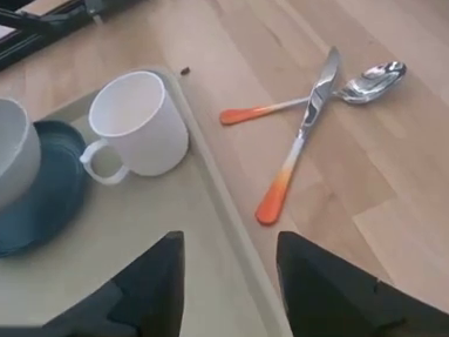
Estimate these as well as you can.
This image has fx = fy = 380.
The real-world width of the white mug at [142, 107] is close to 11 centimetres.
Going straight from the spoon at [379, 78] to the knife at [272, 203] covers 17 centimetres.
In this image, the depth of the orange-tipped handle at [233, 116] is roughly 45 centimetres.
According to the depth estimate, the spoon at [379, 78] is 39 centimetres from the camera.
